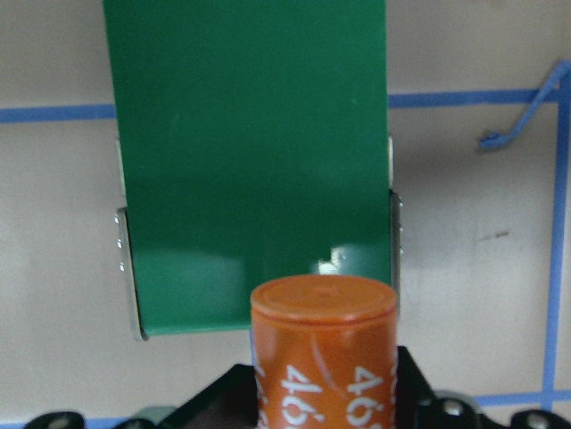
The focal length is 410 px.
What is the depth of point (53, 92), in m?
0.287
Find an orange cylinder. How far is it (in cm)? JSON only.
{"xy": [324, 330], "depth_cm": 12.0}
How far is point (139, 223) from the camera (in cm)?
22.2
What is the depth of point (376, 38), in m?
0.215
